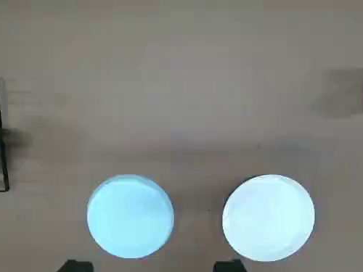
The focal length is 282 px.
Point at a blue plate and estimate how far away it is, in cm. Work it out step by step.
Position in the image: (131, 216)
Edge pixels: (87, 216), (173, 216)
Apparent span = 173 - 87 = 86 px
Physical span ≈ 17.2 cm
Distance from the camera = focal length * physical span / apparent span = 282 * 17.2 / 86 = 56.4 cm
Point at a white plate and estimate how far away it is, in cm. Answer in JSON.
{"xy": [269, 216], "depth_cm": 57.2}
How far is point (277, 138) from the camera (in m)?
0.551
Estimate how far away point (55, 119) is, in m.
0.555
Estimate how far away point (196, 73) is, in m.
0.531
